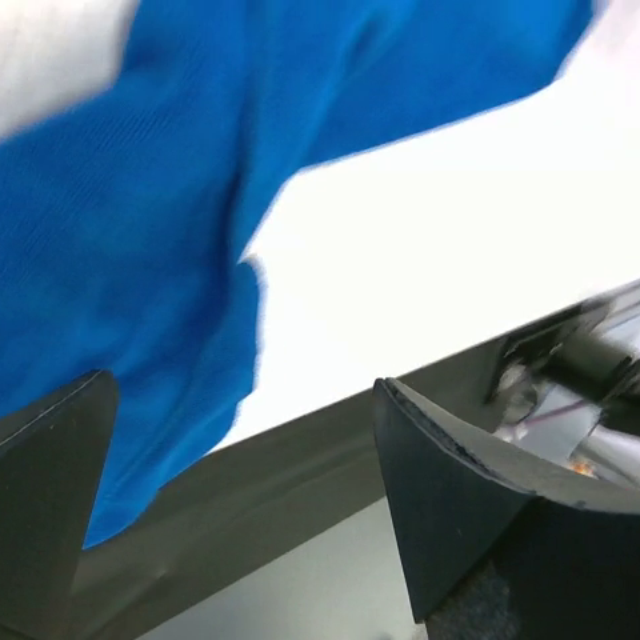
Question: Quick one: depth of the blue towel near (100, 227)? Report lengths in inches. A rough figure will do.
Answer: 7

Question: How big is the sideways gap from the hand to the blue towel, and which way? Report lengths in inches. A rough figure will do. Use signs: + is right.
Answer: -2

